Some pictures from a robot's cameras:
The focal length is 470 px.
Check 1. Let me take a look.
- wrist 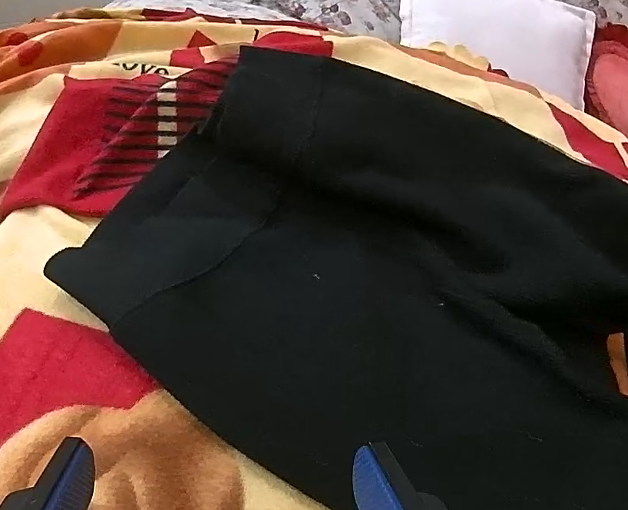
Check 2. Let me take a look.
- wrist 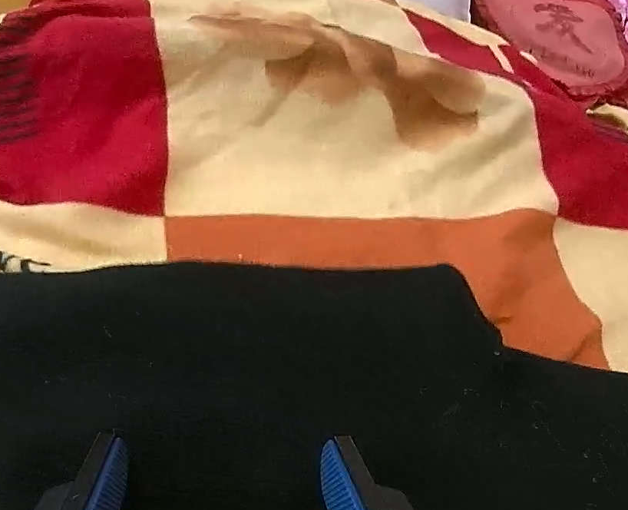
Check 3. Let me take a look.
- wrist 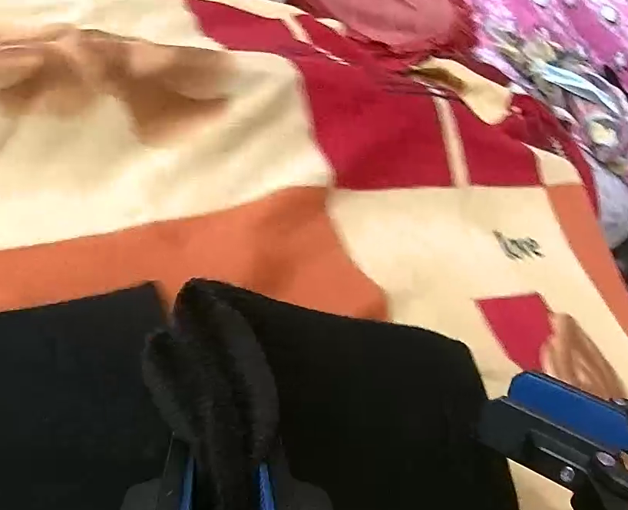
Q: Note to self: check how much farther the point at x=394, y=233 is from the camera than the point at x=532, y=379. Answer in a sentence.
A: The point at x=394, y=233 sits 15cm further back.
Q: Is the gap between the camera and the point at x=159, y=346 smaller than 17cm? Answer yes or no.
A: yes
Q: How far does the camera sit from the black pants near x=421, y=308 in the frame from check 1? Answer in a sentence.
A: That's 23cm.
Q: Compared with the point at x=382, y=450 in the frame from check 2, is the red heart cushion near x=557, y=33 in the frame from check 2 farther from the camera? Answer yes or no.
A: yes
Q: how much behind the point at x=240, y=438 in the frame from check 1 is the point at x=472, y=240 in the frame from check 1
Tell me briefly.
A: 9cm more distance.
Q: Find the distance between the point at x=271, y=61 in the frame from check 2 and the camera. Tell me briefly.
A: About 27cm.
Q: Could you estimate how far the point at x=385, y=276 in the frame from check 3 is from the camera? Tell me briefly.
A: Looks like 29cm.
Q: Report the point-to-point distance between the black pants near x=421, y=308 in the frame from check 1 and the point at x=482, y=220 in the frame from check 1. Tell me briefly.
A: Around 7cm, point to point.
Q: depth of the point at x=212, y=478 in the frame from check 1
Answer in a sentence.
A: I'd estimate 16cm.
